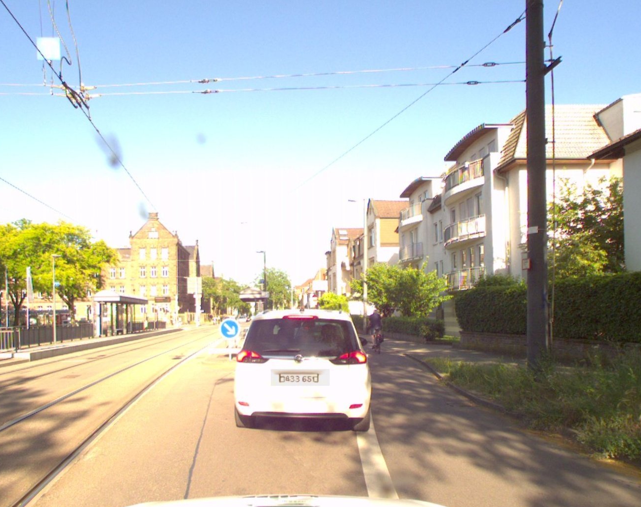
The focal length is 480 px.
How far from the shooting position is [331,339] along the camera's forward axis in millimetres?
6009

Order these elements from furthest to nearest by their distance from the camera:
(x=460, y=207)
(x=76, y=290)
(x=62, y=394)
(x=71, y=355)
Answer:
(x=76, y=290) > (x=460, y=207) > (x=71, y=355) > (x=62, y=394)

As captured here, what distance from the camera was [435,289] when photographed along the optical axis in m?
29.9

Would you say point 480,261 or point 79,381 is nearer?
point 79,381

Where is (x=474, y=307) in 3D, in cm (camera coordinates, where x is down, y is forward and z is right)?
(203, 1810, 553)

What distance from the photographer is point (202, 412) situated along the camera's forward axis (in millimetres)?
7242

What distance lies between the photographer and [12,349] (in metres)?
16.4

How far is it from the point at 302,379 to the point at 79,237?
187 feet

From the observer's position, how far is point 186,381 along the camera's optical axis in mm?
10807

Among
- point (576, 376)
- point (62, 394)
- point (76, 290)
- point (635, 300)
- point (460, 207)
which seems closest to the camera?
point (576, 376)

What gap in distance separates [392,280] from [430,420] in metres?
24.0

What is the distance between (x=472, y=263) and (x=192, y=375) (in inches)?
823

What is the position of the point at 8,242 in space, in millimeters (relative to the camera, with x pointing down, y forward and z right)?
(-1305, 51744, -35559)

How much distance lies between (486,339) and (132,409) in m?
13.4

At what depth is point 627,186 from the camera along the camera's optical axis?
18398 mm

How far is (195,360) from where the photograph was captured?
16.0 m

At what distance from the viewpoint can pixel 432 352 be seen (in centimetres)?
1791

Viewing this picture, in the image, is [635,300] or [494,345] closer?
[635,300]

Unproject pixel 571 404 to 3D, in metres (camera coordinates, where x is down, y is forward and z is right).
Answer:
(1.82, 5.92, 2.98)

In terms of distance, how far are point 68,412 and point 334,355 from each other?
470cm

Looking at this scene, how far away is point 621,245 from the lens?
20.2 metres

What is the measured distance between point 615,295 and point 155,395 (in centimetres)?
1028

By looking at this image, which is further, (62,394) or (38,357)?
(38,357)
